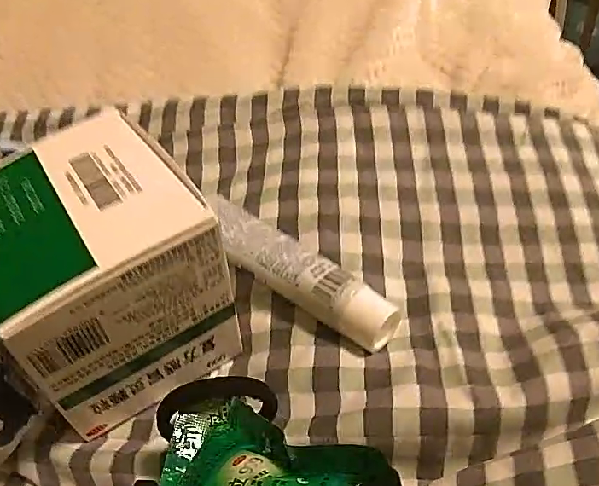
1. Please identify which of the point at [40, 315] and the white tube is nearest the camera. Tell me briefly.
It looks like the point at [40, 315] is nearer.
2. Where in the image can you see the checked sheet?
[555, 385]
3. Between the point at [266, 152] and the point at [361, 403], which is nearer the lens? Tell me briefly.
Pretty sure it's the point at [361, 403].
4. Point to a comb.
I don't see any comb in this image.
